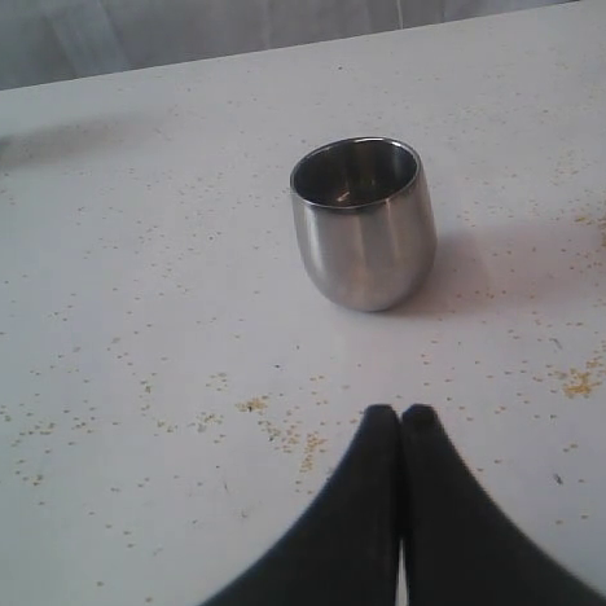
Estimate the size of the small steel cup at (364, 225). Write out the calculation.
Real span ≈ 9.4 cm
Edge pixels: (347, 139), (381, 310)
Apparent span = √((381 − 347)² + (310 − 139)²) = 174 px
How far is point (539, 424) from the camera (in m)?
0.285
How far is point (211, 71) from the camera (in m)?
0.651
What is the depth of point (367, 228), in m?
0.307
